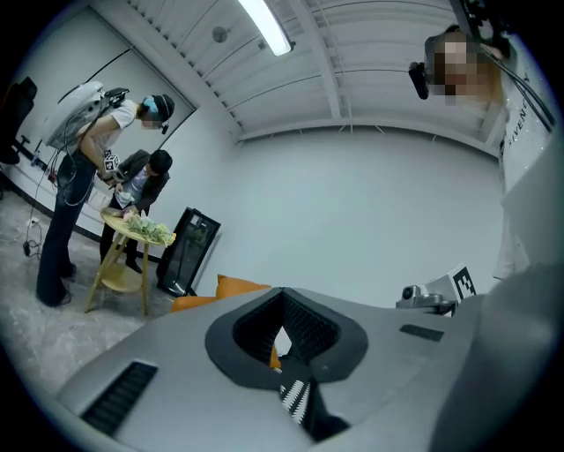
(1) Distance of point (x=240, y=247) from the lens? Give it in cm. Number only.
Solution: 134.7
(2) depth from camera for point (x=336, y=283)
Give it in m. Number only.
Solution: 0.853
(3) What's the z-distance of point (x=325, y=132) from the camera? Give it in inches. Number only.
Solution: 61.4
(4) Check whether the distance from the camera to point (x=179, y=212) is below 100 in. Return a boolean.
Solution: True
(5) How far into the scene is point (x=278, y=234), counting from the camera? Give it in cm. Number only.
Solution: 122.3
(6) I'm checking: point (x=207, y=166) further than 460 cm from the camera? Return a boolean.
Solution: False
